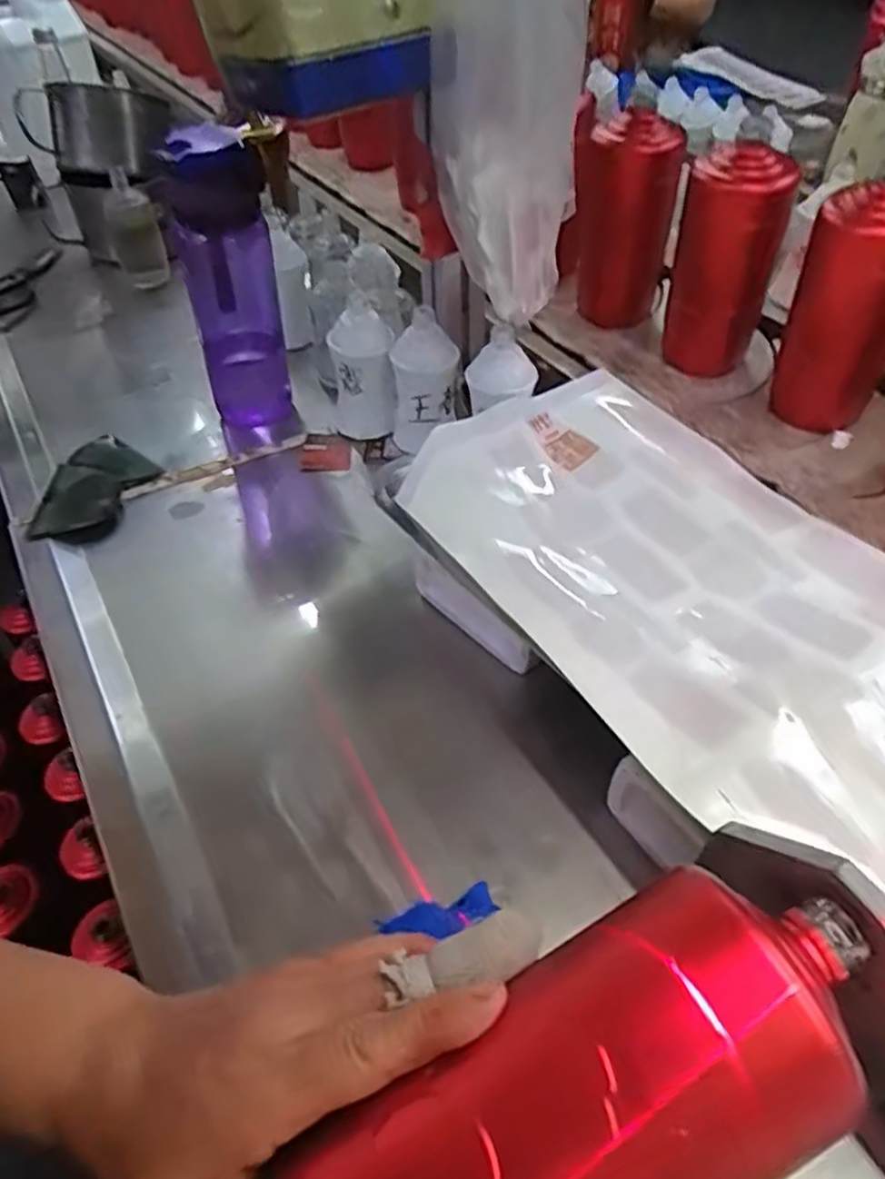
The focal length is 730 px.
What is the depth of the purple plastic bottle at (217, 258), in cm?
62.6
